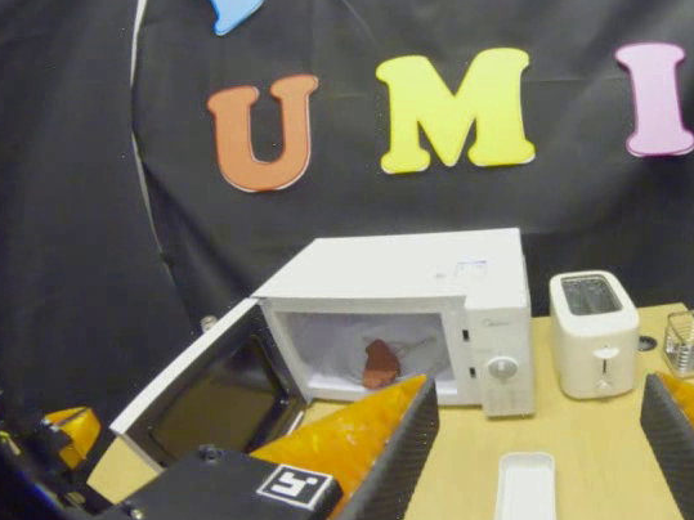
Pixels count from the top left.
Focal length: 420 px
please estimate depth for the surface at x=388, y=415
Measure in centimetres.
12.4
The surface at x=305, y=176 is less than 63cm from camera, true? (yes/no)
no
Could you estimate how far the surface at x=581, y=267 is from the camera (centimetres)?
87.4
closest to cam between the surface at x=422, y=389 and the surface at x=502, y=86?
surface at x=422, y=389
